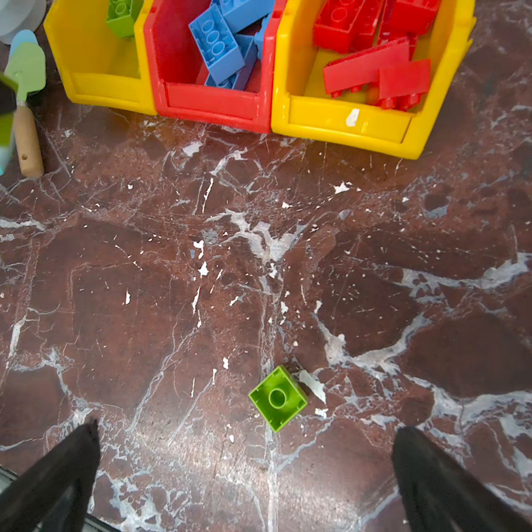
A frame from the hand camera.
If the robot picked up the green lego seen at (x=115, y=21), which horizontal direction would it need to carry it to reach the wooden handle? -> left
Which way, up or down in the image, would the wooden handle have to slide to end up at the green lego seen at (x=115, y=21)? -> up
Do the gripper's fingertips sit within 80 mm of the small square lime green brick seen at (x=277, y=396), measured in a straight line? (Y/N) -> N
If the wooden handle stays put, does the small square lime green brick seen at (x=277, y=396) need a nudge closer to the camera or farther from the camera to meet it? -> farther
